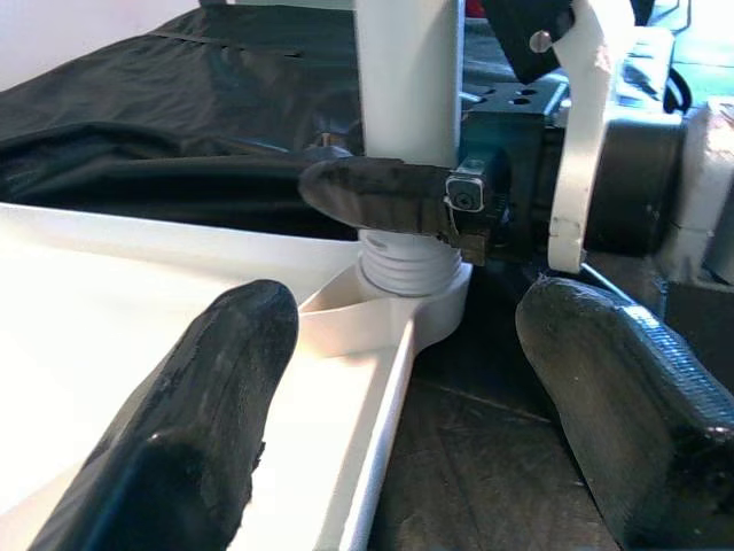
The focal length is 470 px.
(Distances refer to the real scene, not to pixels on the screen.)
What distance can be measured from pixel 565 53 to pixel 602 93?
1.5 cm

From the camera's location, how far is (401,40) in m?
0.148

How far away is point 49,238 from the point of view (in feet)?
0.833

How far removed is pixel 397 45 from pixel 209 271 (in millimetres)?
148

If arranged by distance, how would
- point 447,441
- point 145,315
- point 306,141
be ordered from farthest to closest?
point 306,141 > point 145,315 > point 447,441

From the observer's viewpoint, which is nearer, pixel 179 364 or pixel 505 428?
pixel 179 364

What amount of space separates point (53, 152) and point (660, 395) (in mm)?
376

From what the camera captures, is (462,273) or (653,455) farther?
(462,273)

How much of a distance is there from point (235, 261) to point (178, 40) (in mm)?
427

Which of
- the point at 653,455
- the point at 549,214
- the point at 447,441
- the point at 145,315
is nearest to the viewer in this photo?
the point at 653,455

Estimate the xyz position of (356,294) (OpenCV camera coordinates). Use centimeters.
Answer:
(-0.7, 0.8, 21.1)

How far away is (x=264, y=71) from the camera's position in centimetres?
44.4

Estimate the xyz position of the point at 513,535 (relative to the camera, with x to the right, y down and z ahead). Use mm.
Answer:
(48, 88, 158)

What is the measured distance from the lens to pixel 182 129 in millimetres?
364

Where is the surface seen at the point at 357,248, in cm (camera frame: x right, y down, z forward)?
(-0.7, -1.3, 22.0)

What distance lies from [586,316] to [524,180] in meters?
0.082

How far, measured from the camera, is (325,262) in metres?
0.227

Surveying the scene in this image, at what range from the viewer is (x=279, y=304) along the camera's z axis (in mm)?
92

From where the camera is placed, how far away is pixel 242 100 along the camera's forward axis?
401mm

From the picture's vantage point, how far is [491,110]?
0.154 metres

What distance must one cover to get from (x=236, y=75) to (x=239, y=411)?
0.444 m

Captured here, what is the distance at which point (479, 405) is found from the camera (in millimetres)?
192

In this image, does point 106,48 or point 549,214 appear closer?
point 549,214
